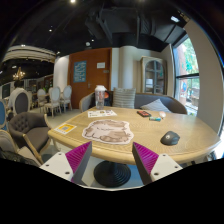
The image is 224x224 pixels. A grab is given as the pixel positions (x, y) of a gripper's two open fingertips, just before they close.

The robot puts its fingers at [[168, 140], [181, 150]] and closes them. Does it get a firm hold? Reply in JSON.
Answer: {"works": false, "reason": "finger_hits_object"}

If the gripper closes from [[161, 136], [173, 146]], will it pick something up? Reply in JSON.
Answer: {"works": true}

